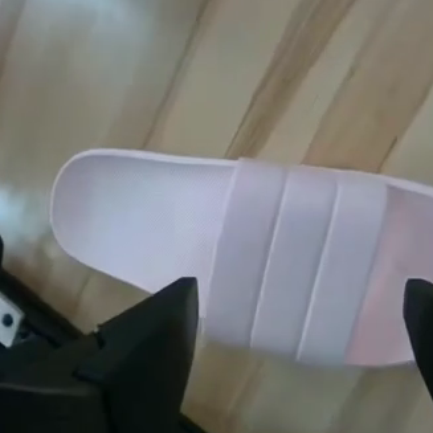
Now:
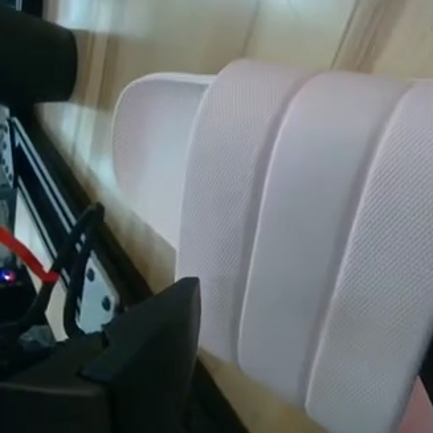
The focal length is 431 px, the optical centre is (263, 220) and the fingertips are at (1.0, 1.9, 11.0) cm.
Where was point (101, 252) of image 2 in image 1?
out of view
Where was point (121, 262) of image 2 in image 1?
[11, 282]
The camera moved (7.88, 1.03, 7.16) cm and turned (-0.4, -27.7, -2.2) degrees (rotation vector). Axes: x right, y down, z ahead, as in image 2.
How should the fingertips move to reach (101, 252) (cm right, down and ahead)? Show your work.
In image 1: out of view, so can't triangulate
Estimated depth: about 29.8 cm
Right of the camera = (x - centre x) * depth / focal length = (101 - 263) * 29.8 / 431 = -11.2 cm
Down from the camera = (y - centre y) * depth / focal length = (252 - 220) * 29.8 / 431 = 2.2 cm
From the fingertips = (right, down, depth) - fingertips = (-11.2, 2.2, 29.8) - (1.0, 1.9, 11.0) = (-12.2, 0.3, 18.8) cm
Would closing now pinch that exact spot? no
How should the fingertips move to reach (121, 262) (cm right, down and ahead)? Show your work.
In image 1: (11, 282)
Lens distortion: small
Corrected for the turn = (11, 282) rotated by (0.4, 27.7, 2.2) degrees = (242, 266)
Shift in x = 242 - 121 = 121 px
Pixels from centre = 242 - 263 = -21 px
Depth = (focal length * move right - pixels from centre * move ahead) / shift = (431 * 7.88 - (-21) * 7.16) / 121 = (3396.28 - (-150.36)) / 121 = 3546.64 / 121 = 29.3 cm
Right of the camera = (x - centre x) * depth / focal length = (121 - 263) * 29.3 / 431 = -9.7 cm
Down from the camera = (y - centre y) * depth / focal length = (262 - 220) * 29.3 / 431 = 2.9 cm
From the fingertips = (right, down, depth) - fingertips = (-9.7, 2.9, 29.3) - (1.0, 1.9, 11.0) = (-10.7, 1.0, 18.3) cm
Would closing now pinch that exact spot? no
